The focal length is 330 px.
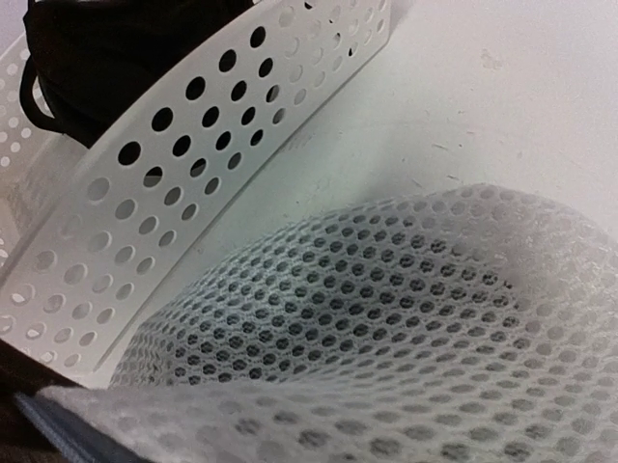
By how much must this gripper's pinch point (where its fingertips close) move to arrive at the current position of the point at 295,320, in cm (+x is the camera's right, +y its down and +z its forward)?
(-0.3, -2.0, 1.9)

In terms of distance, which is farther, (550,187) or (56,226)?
(550,187)

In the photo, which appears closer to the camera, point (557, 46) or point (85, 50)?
point (85, 50)

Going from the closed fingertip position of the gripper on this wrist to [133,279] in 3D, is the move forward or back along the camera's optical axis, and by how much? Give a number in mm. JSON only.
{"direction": "forward", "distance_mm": 33}

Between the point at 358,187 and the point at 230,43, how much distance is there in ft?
0.284

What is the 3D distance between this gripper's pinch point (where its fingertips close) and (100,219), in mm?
86

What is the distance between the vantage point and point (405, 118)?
16.3 centimetres

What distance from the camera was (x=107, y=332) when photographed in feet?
0.430

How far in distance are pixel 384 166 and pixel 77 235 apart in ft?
0.435

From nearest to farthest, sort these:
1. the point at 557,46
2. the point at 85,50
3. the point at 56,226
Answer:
the point at 56,226, the point at 85,50, the point at 557,46

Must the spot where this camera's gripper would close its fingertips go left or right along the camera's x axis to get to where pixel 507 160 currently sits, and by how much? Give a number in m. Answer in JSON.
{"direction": "right", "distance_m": 0.104}

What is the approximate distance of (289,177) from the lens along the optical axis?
6.31 inches

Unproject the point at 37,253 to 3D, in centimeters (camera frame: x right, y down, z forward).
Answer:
(-7.7, 0.6, 7.5)

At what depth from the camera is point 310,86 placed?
15.0cm

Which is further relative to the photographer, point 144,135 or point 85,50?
point 85,50

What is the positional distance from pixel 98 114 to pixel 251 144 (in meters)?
0.070

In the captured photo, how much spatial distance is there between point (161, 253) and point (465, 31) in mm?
235

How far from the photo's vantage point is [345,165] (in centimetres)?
15.8

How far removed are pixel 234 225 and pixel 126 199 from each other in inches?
2.46

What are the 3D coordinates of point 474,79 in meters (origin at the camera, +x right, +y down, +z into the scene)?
(0.103, -0.092, 0.166)

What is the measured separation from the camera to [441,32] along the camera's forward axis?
185 mm

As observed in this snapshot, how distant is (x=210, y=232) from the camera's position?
15.6 centimetres

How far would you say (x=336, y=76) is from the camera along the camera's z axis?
16.4cm

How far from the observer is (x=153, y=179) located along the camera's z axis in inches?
4.13

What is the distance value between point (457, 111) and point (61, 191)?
7.16 inches

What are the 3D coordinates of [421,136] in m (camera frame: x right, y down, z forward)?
(0.061, -0.049, 0.157)

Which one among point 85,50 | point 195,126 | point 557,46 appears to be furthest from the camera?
point 557,46
